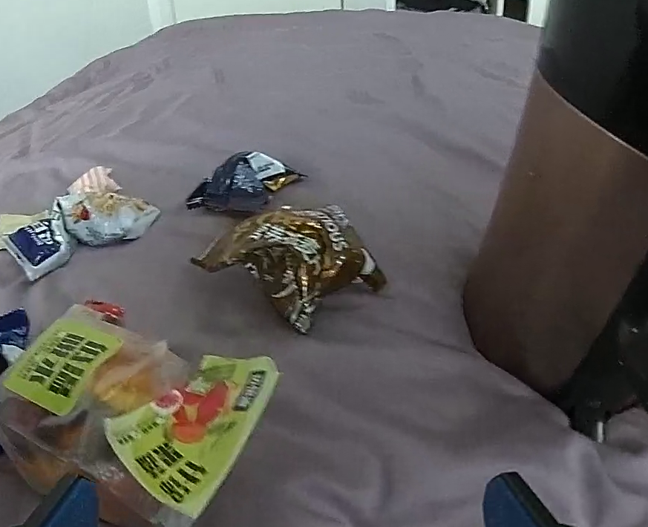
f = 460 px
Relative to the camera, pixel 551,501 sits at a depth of 6.0 in.
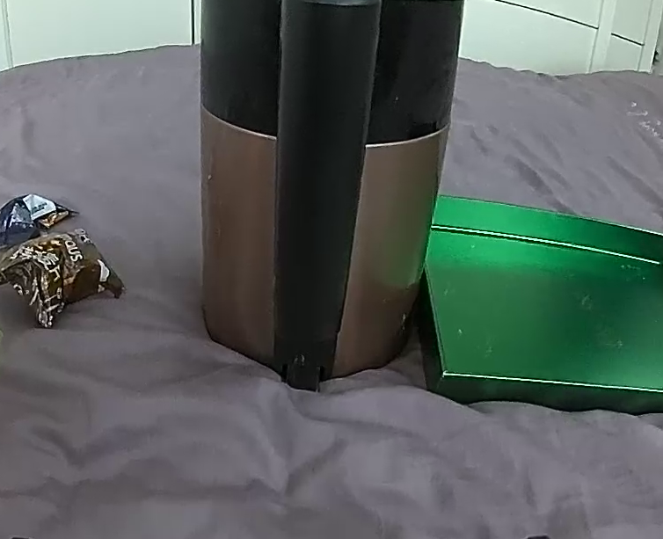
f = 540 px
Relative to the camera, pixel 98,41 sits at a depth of 78.1 in.
